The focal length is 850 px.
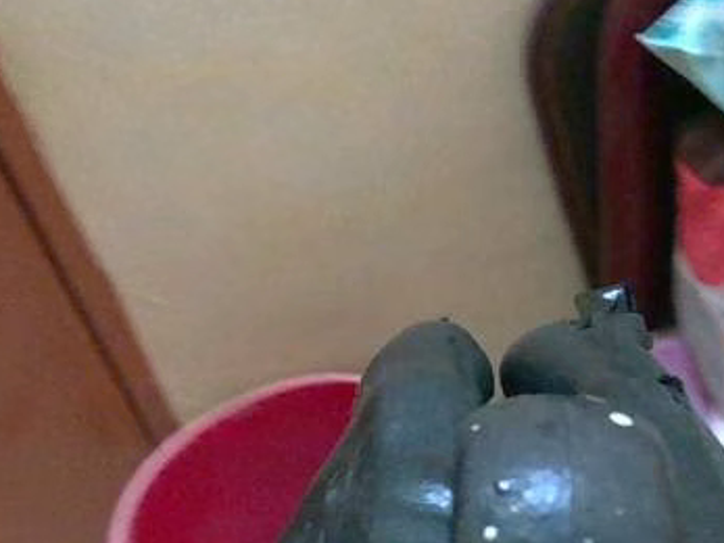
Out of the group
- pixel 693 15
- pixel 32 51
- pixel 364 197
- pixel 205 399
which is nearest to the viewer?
pixel 693 15

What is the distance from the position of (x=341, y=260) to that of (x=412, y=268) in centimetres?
7.0

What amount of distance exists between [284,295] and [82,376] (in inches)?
8.61

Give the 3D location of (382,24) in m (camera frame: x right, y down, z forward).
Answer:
(0.019, -0.197, 0.696)

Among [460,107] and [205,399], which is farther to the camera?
[205,399]

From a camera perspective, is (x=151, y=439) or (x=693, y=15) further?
(x=151, y=439)

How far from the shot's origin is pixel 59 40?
689mm

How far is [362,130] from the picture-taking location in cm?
74.6

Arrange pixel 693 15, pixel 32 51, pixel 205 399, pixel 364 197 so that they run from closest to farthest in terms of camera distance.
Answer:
pixel 693 15 < pixel 32 51 < pixel 364 197 < pixel 205 399

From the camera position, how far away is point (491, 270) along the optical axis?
2.767 feet

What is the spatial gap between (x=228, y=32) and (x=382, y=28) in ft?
0.40

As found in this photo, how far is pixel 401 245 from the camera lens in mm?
817

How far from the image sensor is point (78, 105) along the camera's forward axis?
720mm

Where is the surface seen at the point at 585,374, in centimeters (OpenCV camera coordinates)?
(2.1, 1.0, 7.9)

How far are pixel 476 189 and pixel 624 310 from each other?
705mm

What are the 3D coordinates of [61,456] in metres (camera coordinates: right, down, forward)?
(-0.308, 0.192, 0.927)

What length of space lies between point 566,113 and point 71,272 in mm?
460

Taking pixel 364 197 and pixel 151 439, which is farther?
pixel 151 439

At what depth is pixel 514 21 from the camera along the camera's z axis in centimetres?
70.3

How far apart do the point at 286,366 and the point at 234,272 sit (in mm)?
124

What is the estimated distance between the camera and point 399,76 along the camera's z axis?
0.72 metres

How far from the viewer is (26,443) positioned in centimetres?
91.4

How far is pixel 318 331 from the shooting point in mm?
865
